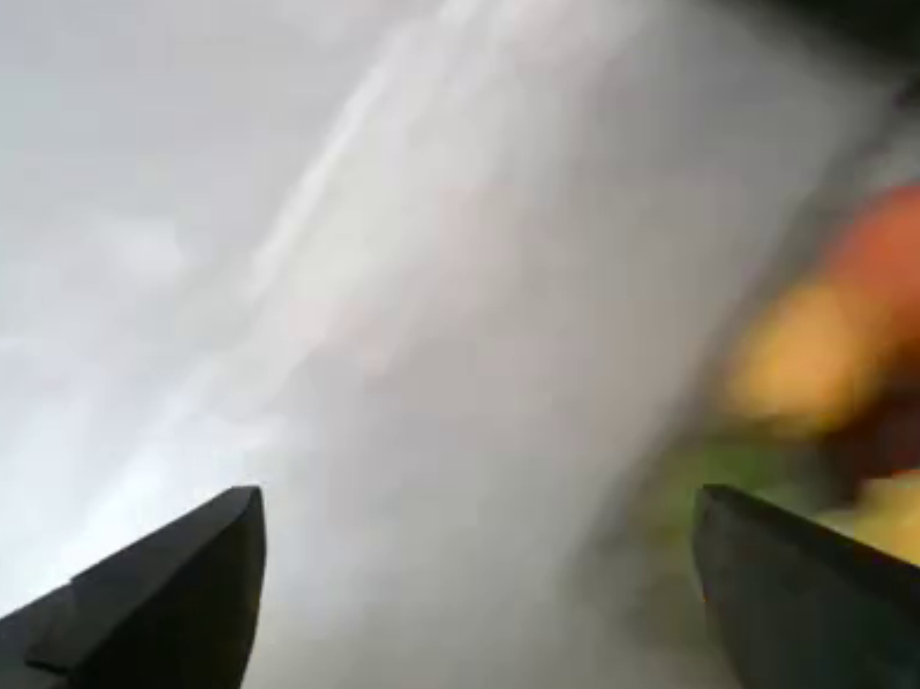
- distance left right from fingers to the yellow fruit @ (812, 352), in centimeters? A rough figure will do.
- right: 14 cm
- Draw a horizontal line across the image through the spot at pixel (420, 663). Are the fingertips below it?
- no
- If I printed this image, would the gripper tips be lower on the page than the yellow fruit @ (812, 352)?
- yes
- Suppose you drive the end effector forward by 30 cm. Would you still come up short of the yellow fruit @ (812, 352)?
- no
